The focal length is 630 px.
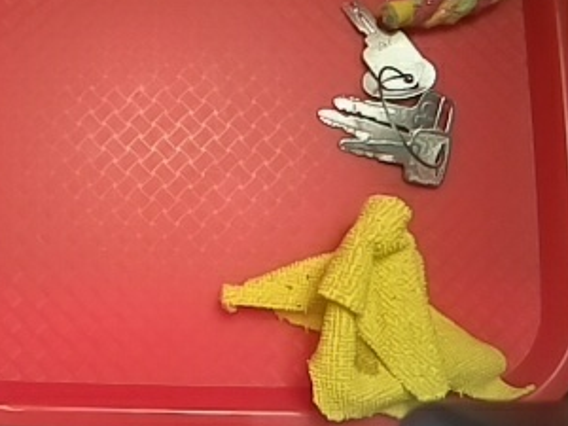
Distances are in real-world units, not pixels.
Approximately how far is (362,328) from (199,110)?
0.120 m

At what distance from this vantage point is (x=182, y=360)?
0.275m

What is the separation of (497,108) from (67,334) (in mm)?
225

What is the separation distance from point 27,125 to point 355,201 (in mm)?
155

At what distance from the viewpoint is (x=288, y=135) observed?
0.980 ft

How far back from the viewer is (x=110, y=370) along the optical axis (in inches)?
10.52

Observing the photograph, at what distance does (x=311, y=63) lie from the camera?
0.305 meters

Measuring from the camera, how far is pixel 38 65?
27.7cm

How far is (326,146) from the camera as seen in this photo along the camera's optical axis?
30.1 centimetres

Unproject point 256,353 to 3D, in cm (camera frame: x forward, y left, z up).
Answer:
(28.3, 1.1, -6.2)

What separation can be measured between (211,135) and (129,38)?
0.060 m

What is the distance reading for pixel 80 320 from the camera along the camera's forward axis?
10.51 inches

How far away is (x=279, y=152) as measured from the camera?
29.7 centimetres

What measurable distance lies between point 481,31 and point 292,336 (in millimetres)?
171

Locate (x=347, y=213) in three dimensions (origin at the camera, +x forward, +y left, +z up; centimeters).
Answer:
(29.9, -2.9, 0.0)

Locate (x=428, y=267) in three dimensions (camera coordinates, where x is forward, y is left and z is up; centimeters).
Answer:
(30.2, -6.5, -2.5)

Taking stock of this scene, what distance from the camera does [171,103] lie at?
289 mm

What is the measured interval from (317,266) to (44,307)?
0.123m
